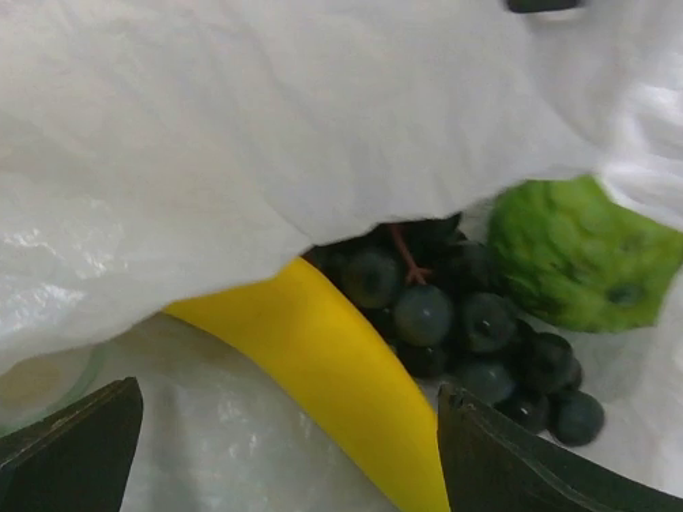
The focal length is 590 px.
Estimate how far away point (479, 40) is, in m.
0.096
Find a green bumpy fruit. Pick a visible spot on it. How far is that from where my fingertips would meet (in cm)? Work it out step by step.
Where the fingertips would meet: at (284, 398), depth ≈ 14.9 cm
Green bumpy fruit: at (591, 259), depth ≈ 16.9 cm
Forward = object depth - fingertip depth = 16.9 - 14.9 = 2.0 cm
Right of the fingertips ≈ 8.7 cm
Down from the fingertips ≈ -3.7 cm
Total distance = √(forward² + right² + down²) = √(2.0² + 8.7² + (-3.7)²) = 9.7 cm
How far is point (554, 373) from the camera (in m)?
0.177
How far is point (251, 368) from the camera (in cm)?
18.9
